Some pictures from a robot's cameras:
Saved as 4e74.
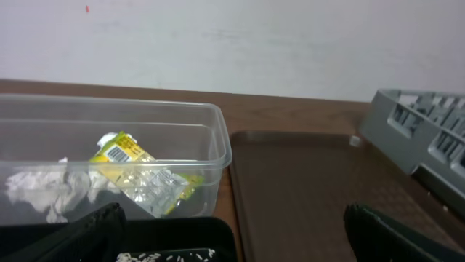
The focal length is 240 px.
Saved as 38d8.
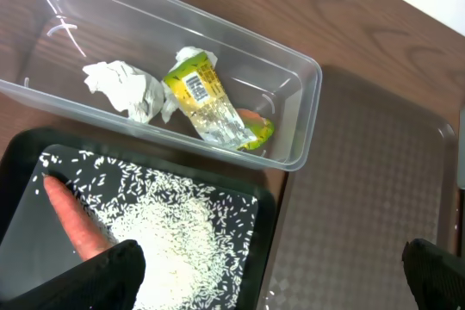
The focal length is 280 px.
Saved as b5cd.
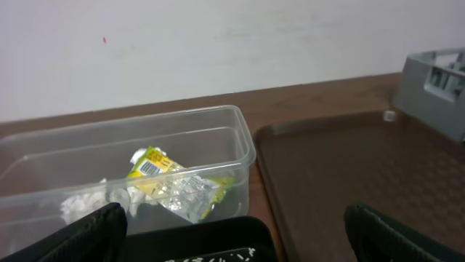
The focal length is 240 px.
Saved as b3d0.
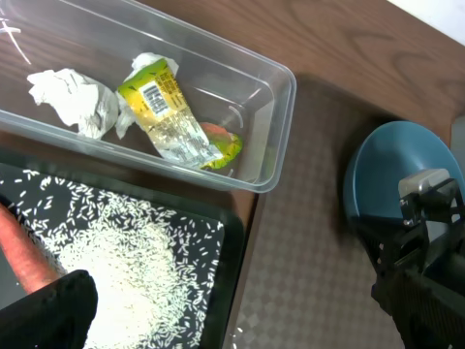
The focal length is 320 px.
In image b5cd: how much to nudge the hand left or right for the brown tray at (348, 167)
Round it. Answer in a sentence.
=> To be in line with the brown tray at (348, 167), the fingertips should slide 17 centimeters right.
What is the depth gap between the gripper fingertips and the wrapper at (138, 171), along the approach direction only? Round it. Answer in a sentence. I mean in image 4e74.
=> The remaining forward travel before the fingers are even with the wrapper at (138, 171) is 11 centimeters.
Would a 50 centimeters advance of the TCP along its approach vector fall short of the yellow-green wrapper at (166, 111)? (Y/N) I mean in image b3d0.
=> N
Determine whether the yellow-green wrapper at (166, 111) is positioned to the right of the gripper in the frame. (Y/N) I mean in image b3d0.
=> N
